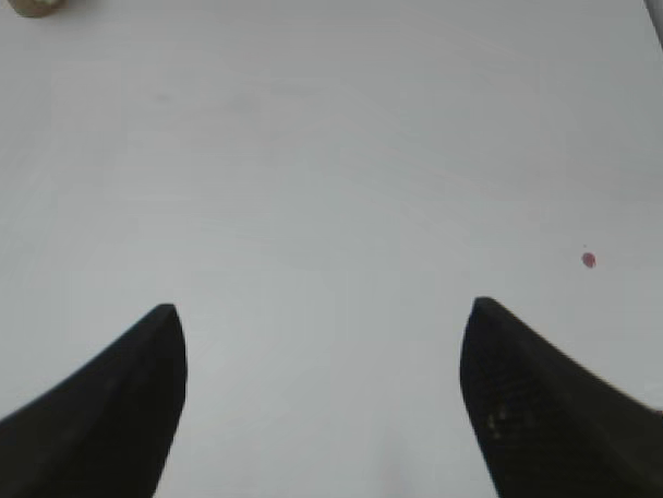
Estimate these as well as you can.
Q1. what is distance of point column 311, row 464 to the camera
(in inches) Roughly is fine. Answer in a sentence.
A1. From the viewpoint of this photo, point column 311, row 464 is 12 in away.

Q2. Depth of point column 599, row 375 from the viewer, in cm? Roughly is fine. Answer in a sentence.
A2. The distance between the lens and point column 599, row 375 is 32 cm.

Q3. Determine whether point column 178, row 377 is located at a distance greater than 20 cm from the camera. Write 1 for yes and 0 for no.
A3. 0

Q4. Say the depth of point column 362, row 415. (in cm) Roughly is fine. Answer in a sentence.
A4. Point column 362, row 415 has a depth from the camera of 31 cm.

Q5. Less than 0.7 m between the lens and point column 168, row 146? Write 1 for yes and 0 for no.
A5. 1

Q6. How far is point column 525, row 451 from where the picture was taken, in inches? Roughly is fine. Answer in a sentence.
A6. From the viewpoint of this photo, point column 525, row 451 is 4 in away.

